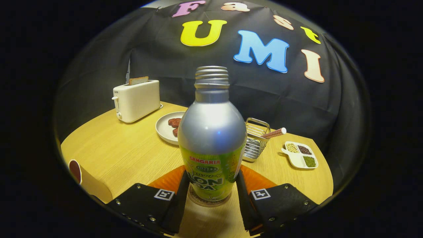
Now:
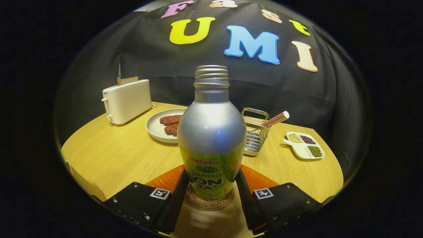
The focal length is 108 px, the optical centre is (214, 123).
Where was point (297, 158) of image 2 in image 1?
[291, 166]
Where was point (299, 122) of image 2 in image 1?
[300, 132]
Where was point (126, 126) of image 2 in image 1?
[135, 125]
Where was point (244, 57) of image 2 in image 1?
[253, 64]
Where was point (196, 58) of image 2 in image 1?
[206, 62]
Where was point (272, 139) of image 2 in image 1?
[270, 147]
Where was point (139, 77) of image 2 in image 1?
[149, 77]
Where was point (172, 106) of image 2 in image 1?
[180, 108]
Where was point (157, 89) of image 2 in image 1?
[166, 90]
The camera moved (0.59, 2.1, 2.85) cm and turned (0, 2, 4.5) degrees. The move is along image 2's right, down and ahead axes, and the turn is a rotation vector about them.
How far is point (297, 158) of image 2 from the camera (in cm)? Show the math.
In image 1: (291, 166)
Lens distortion: too large to triangulate
Depth by eye: about 22.2 cm
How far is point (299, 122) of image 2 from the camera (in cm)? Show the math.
In image 1: (300, 132)
Lens distortion: too large to triangulate
Depth by eye: about 49.5 cm
